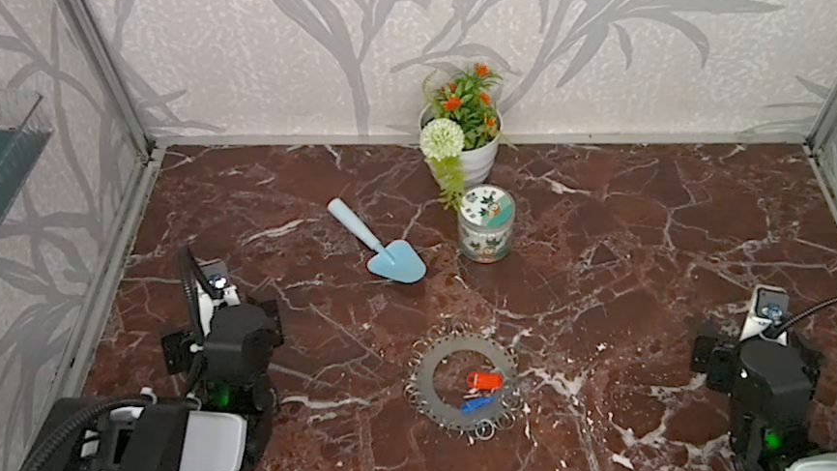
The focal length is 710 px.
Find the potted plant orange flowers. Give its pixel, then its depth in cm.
(461, 124), 106.0 cm
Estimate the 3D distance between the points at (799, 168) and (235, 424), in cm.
102.0
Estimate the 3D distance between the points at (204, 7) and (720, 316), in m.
0.891
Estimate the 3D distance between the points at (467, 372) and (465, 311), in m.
0.094
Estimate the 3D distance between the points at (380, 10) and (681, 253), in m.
0.596
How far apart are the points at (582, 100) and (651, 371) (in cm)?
49.0
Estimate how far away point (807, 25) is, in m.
1.121
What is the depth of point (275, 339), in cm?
90.3
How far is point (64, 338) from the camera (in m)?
1.047
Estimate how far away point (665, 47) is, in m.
1.157
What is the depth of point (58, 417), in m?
0.499
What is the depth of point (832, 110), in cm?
121.7
